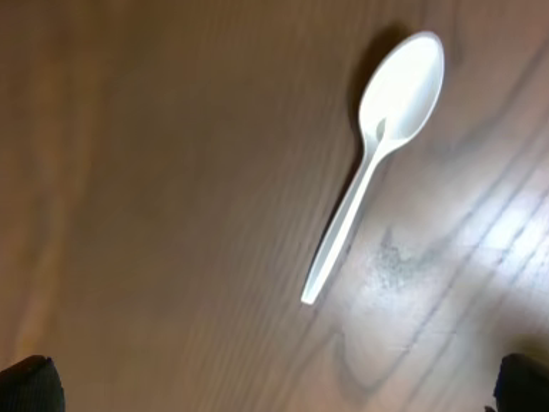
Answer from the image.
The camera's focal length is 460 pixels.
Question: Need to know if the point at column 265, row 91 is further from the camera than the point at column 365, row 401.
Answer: No.

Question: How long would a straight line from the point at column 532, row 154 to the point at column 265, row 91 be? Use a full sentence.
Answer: distance from the point at column 532, row 154 to the point at column 265, row 91 is roughly 15.7 cm

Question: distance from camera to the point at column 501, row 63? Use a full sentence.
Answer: Along the camera's viewing axis, the point at column 501, row 63 is 25.2 cm out.

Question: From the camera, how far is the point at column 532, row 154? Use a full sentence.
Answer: From the lens, the point at column 532, row 154 is about 26.7 cm away.

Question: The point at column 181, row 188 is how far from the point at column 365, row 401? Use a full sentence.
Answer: The actual distance between the point at column 365, row 401 and the point at column 181, row 188 is close to 19.3 cm.

